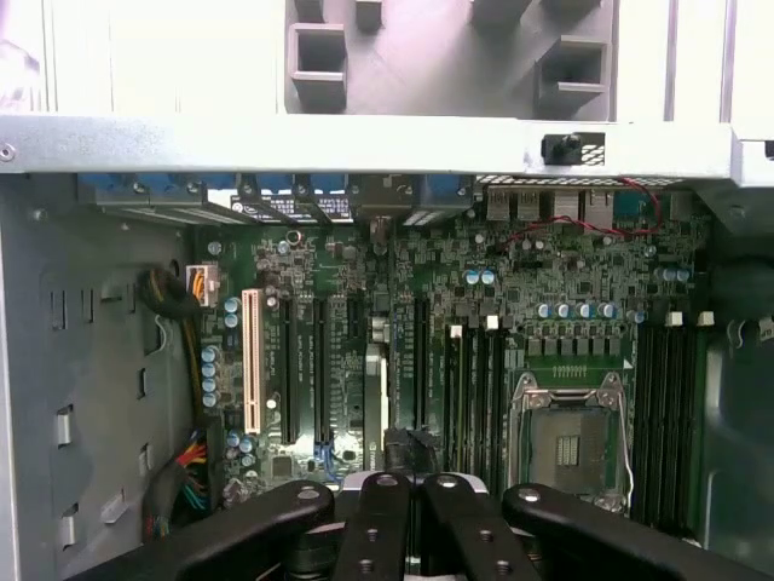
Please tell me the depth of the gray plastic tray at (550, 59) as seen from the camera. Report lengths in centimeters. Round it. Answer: 28 centimeters
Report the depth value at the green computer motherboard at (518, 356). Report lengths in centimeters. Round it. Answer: 30 centimeters
